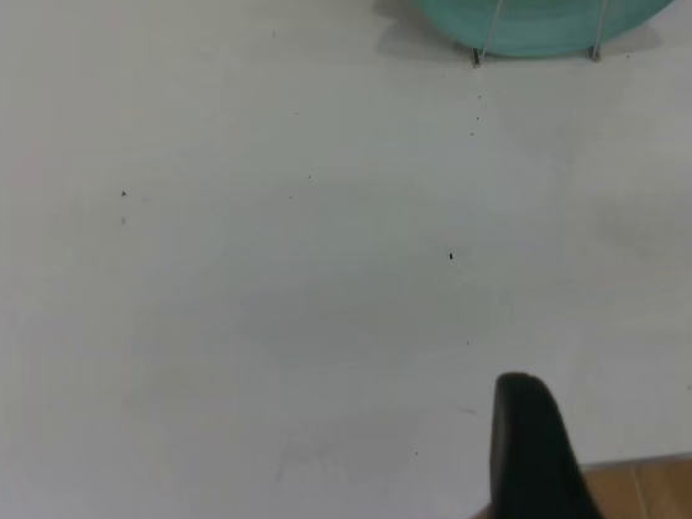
- pixel [439, 435] distance to camera: 42 centimeters
- depth reading for pixel [85, 279]: 47 centimeters
- pixel [669, 14] depth: 54 centimeters
- pixel [11, 396] camera depth: 44 centimeters
- pixel [85, 15] distance from viewpoint: 56 centimeters
